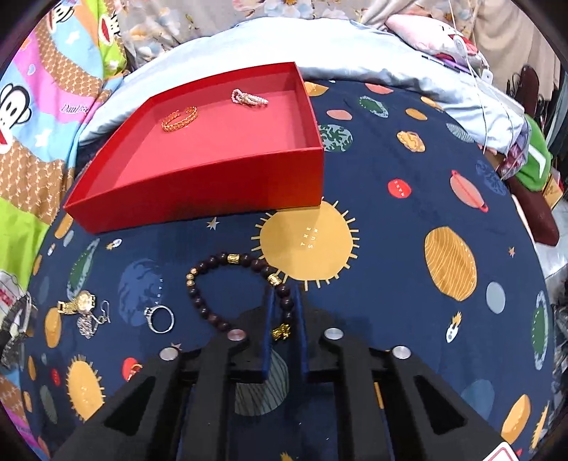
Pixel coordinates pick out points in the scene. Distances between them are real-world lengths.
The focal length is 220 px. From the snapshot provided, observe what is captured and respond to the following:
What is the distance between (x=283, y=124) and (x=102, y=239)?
0.229 m

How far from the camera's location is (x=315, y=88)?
269 mm

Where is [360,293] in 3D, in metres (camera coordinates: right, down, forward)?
(0.044, 0.032, 0.122)

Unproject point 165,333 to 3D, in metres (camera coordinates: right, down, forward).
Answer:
(-0.079, 0.063, 0.119)

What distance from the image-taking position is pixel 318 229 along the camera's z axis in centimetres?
14.7

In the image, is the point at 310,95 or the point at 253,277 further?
the point at 310,95

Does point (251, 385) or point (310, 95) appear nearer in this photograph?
point (251, 385)

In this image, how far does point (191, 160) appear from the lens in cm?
20.6

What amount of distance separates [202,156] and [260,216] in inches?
4.32

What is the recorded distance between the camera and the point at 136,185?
0.122 m

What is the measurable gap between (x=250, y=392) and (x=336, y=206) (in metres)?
0.134

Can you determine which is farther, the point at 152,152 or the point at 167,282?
the point at 152,152

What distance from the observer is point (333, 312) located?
0.389 feet

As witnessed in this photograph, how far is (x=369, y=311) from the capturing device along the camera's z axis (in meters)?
0.116

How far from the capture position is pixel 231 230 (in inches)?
6.01

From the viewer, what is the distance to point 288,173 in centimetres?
12.6

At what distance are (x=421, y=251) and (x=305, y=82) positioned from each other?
312 mm

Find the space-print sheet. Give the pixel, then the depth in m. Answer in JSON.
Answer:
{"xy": [408, 319], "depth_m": 0.110}

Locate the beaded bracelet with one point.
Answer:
(227,280)
